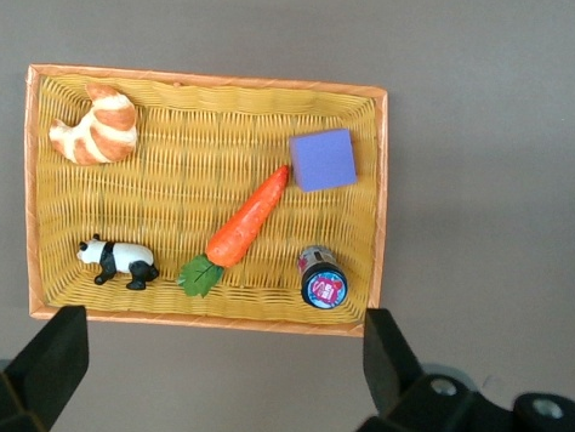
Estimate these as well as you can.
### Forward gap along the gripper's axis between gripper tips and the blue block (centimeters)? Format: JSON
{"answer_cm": 35.2}

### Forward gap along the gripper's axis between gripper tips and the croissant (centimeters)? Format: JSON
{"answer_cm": 36.2}

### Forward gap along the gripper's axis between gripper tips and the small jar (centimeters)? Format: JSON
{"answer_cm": 32.6}

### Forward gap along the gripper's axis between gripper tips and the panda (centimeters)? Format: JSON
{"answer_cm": 37.7}

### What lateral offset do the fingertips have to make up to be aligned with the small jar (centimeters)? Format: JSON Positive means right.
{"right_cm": 8.5}

